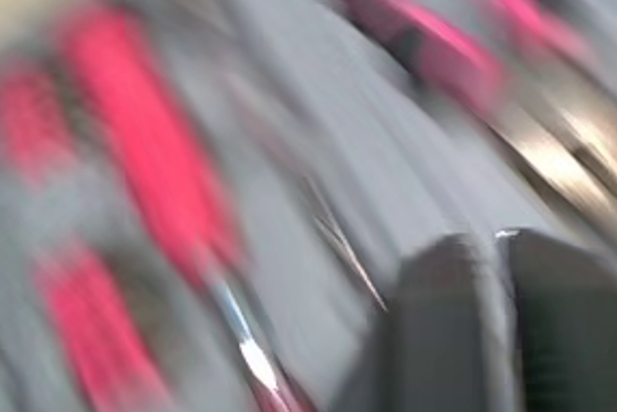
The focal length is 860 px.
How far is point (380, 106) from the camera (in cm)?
21.3
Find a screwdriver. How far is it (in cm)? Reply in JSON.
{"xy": [158, 154], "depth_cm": 22.5}
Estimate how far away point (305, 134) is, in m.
0.216
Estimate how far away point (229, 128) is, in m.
0.226
